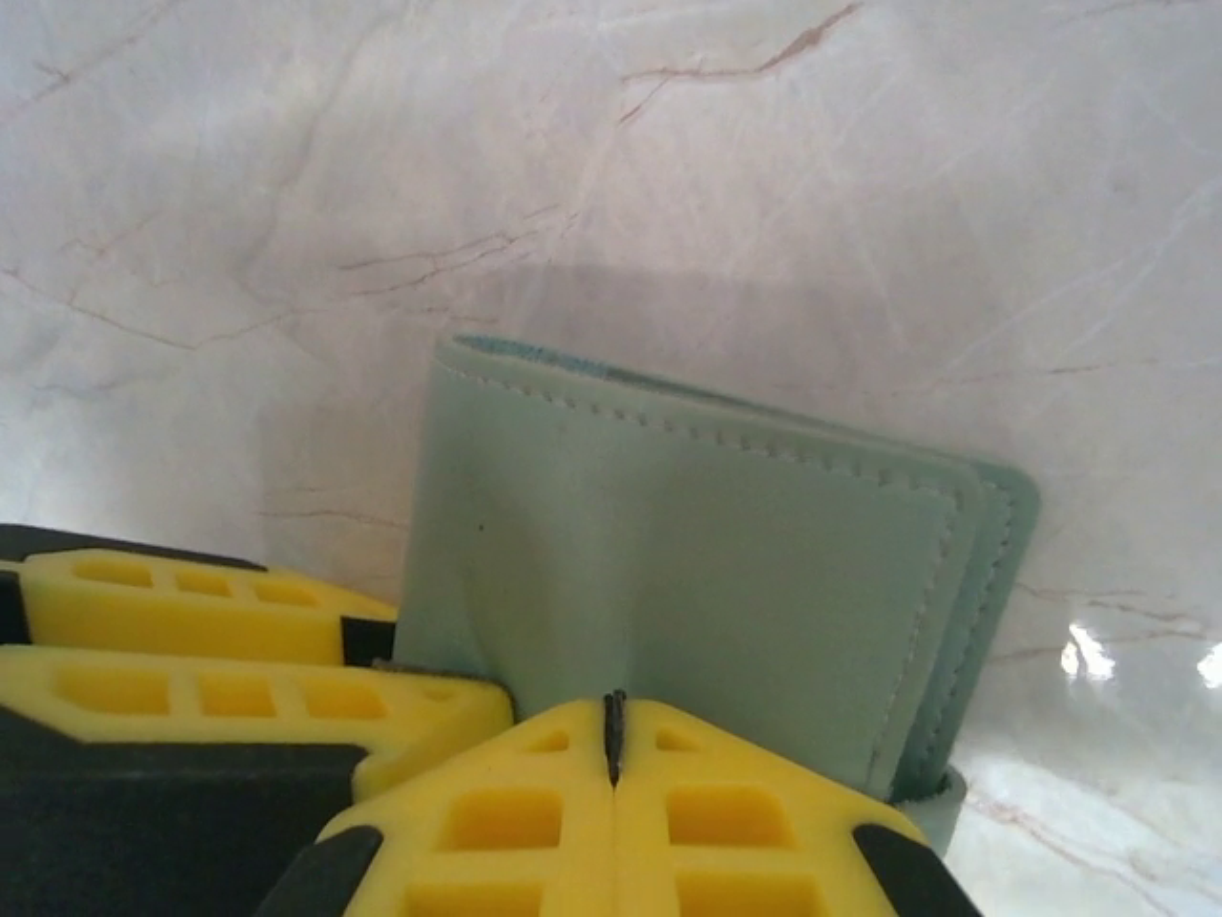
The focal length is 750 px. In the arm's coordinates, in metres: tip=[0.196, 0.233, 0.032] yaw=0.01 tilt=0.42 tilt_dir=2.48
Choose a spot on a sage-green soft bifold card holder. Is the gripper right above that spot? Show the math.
Sage-green soft bifold card holder: pixel (791, 577)
Spot straight below the gripper: (667, 656)
Error right in the image ≈ 0.019 m
Error up in the image ≈ 0.021 m
Image right, in the arm's axes = (cos(yaw), sin(yaw)) = (cos(0.01), sin(0.01)) = (1.000, 0.010)
Image up, in the arm's axes = (-sin(yaw), cos(yaw)) = (-0.010, 1.000)
Move = error right × image right + error up × image up = 0.019 × (1.000, 0.010) + 0.021 × (-0.010, 1.000) = (0.019, 0.021) m
New position = tip + move = (0.196, 0.233) + (0.019, 0.021) = (0.215, 0.254) m
Length of the move = √(0.019² + 0.021²) = 0.028 m
Lined up (within 0.02 m)? 0.028 ≥ 0.02, so no
